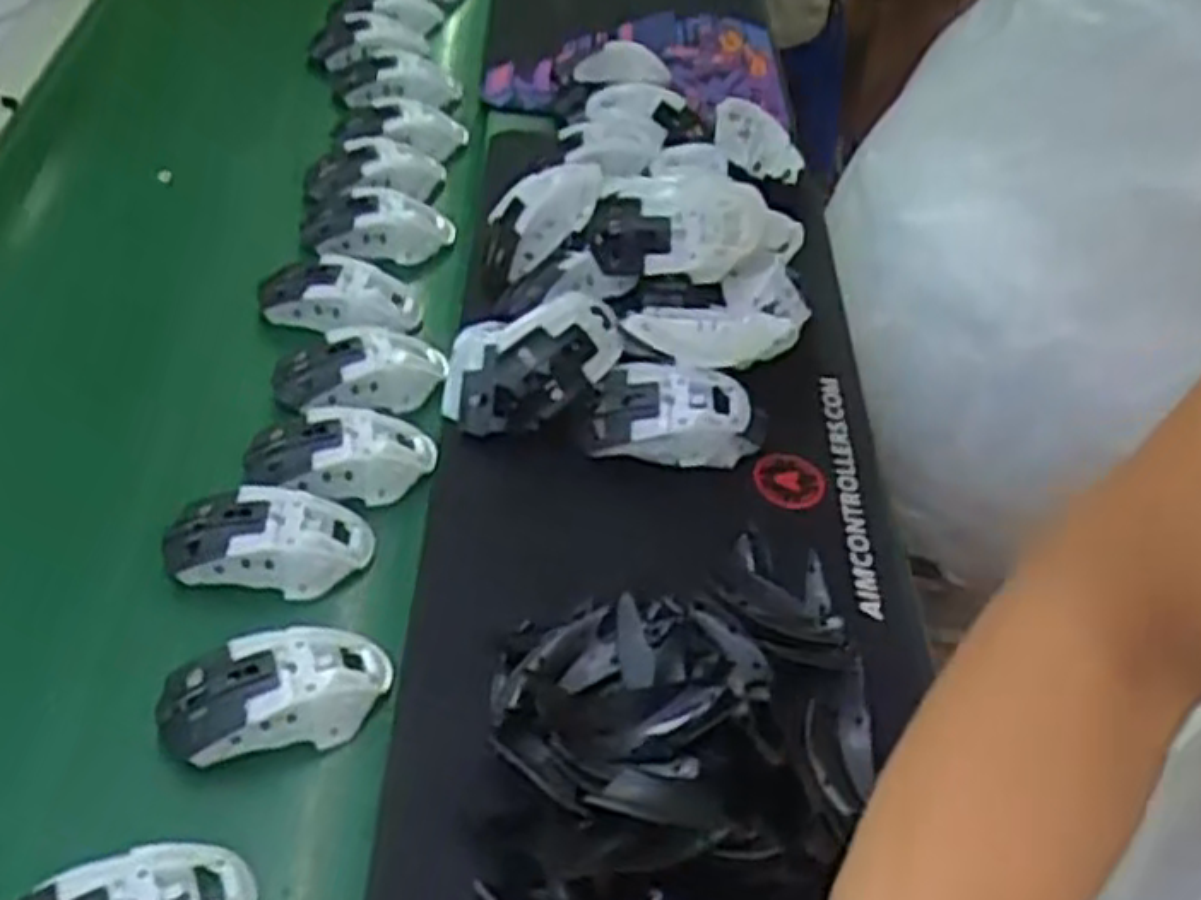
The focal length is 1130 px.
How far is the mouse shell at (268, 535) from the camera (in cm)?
65.5
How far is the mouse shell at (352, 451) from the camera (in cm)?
70.7
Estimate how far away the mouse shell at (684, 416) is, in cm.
75.0
